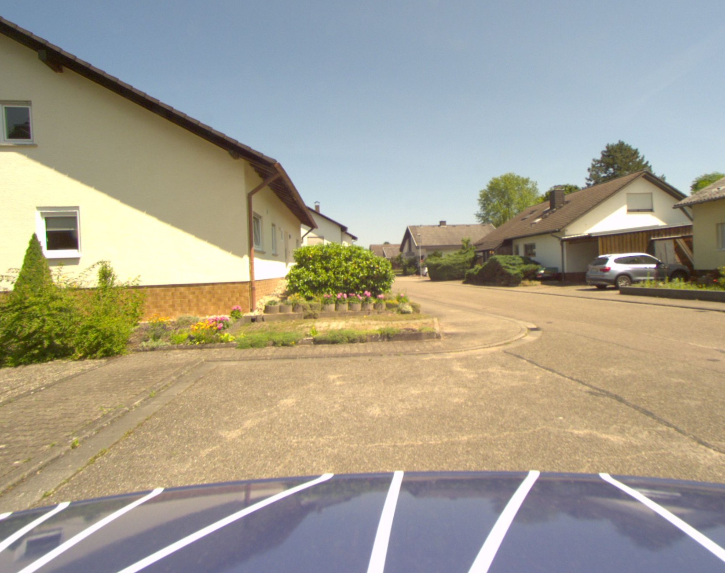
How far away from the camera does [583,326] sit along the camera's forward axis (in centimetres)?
1027

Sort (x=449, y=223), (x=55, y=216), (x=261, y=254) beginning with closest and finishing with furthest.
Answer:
(x=55, y=216) < (x=261, y=254) < (x=449, y=223)

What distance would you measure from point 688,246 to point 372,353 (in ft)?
73.7

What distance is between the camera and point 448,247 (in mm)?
52057

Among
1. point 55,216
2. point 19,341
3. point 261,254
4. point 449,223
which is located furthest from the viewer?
point 449,223

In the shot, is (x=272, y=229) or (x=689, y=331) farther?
(x=272, y=229)

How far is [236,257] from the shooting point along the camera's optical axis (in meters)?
11.0

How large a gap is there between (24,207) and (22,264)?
1.40 metres

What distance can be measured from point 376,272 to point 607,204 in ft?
64.0

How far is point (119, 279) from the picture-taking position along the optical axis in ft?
35.7

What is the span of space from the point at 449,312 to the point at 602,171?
164 ft

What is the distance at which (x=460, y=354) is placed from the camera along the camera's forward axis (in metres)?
7.78

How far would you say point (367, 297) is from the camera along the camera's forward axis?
39.3 ft

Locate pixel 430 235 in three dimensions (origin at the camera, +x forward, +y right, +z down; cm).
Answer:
(5436, 959, -713)

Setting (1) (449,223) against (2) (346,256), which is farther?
(1) (449,223)

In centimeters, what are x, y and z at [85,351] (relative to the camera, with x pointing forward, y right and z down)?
(748, -473, 111)

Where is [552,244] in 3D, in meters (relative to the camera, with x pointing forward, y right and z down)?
(25.46, 12.74, -2.79)

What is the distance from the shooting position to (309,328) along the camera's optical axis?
10583mm

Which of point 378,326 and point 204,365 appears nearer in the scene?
point 204,365

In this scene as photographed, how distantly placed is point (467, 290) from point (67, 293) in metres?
20.1

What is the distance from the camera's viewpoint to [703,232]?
56.0 feet

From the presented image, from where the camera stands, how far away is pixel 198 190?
35.6 feet

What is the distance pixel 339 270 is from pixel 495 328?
4778mm
